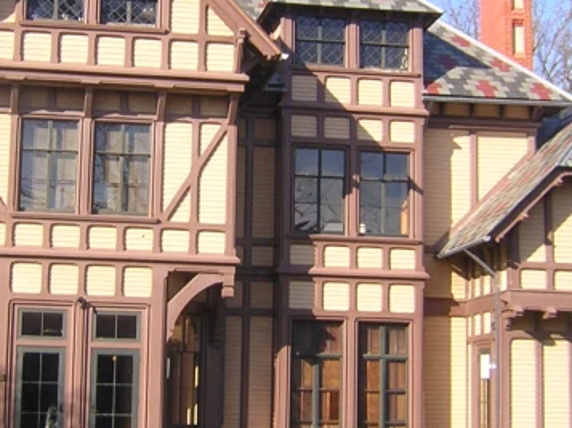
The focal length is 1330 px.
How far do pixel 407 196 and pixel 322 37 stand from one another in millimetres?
3331

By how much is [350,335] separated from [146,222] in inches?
179

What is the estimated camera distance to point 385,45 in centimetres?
2494

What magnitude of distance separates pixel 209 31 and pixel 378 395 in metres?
7.27

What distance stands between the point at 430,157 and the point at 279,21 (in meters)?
3.93

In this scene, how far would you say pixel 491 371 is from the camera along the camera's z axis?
944 inches

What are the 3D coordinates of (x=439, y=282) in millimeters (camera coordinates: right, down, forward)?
(2904, 1298, 25565)

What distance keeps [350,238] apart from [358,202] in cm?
71

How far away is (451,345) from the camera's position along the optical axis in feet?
83.6

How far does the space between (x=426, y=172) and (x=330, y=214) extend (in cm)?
227

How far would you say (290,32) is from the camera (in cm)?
2448

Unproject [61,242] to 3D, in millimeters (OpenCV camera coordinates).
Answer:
(-3730, 484, 21998)

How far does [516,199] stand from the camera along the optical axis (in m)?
23.5

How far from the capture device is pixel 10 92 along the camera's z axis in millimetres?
22085

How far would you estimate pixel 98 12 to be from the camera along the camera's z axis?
22233 mm

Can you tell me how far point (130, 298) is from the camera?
2200 cm

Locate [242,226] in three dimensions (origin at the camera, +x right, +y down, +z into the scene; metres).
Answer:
(-0.80, 0.23, 24.51)

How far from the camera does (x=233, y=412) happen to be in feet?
79.1
